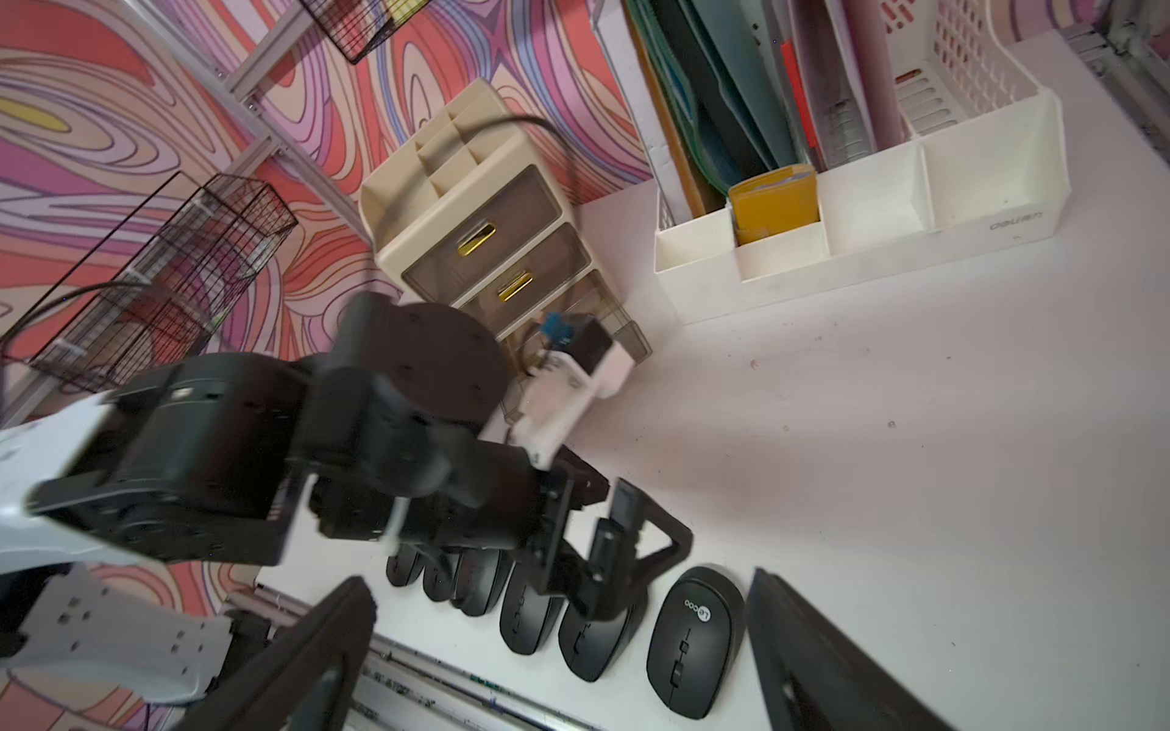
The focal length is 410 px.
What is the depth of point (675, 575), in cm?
37.5
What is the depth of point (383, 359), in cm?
15.6
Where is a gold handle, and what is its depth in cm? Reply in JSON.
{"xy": [485, 232], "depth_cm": 47.0}
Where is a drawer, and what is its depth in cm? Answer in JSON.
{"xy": [521, 209], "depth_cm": 46.4}
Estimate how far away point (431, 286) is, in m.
0.49
